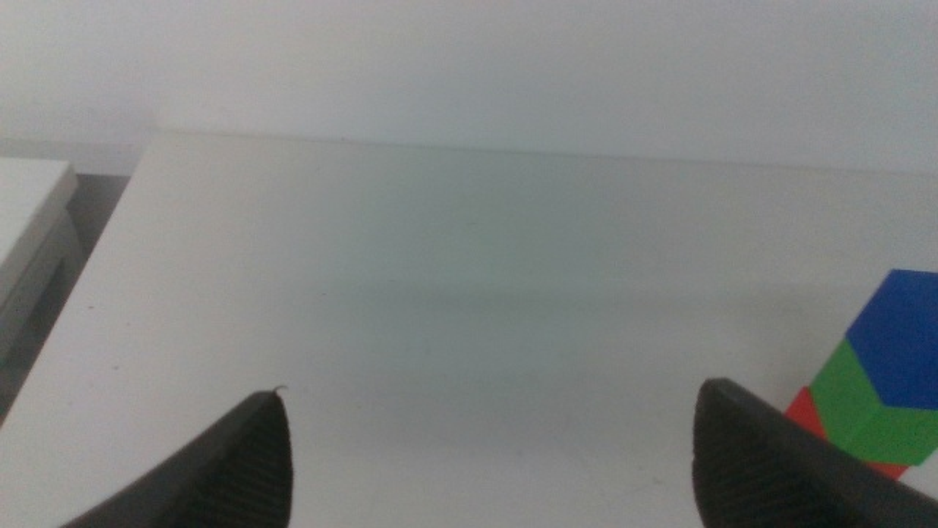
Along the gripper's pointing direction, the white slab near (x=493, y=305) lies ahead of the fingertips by 0.346 m.
